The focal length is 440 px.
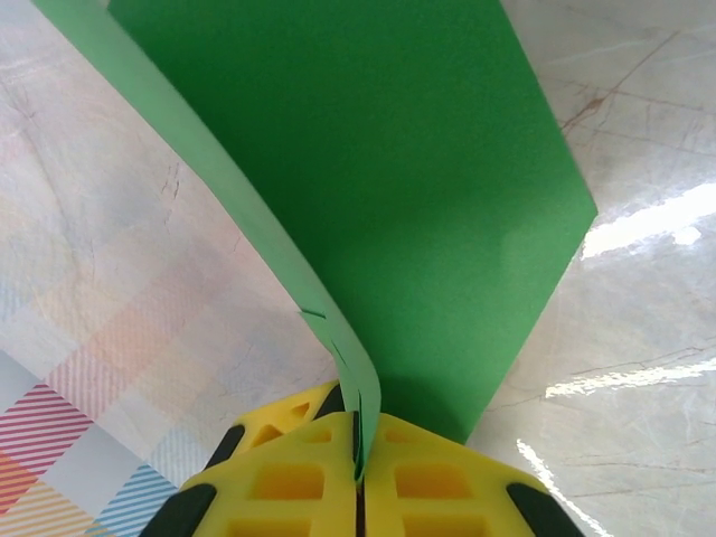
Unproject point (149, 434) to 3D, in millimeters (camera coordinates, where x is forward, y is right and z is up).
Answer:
(435, -203, -164)

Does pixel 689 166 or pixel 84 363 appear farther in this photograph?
pixel 84 363

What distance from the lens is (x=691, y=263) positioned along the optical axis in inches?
3.44

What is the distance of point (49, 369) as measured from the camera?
46.0 centimetres

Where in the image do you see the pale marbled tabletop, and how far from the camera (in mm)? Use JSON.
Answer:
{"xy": [627, 370], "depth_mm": 112}

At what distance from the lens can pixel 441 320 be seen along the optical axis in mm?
114

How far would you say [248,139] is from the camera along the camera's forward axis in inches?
3.84

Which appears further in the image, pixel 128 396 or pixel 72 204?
pixel 128 396

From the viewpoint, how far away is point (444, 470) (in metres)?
0.070

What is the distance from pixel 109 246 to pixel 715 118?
0.219 m

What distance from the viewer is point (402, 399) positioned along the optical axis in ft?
0.443

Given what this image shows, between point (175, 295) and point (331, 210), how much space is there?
13.2 centimetres

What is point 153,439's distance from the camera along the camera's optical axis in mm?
442

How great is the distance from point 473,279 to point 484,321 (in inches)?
0.61

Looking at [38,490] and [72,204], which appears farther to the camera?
[38,490]

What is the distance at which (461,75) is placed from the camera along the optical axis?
0.259 feet

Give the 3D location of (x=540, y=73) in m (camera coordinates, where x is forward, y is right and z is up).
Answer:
(0.078, 0.034, 0.035)

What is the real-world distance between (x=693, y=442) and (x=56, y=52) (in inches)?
8.49
